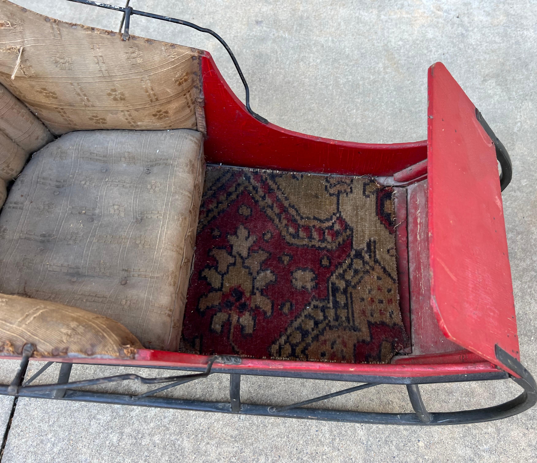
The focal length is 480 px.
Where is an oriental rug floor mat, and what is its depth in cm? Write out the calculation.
Position in the image: (295, 268)
Endpoints: (196, 252), (396, 286)
Apparent size = sqrt((396 - 196)**2 + (286 - 252)**2) = 203 px
True size ~ 35.0 cm
Depth = focal length * true size / apparent size = 480 * 35.0 / 203 = 82.8 cm
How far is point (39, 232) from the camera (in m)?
0.785
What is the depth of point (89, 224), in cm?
79.5
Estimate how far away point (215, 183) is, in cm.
90.8
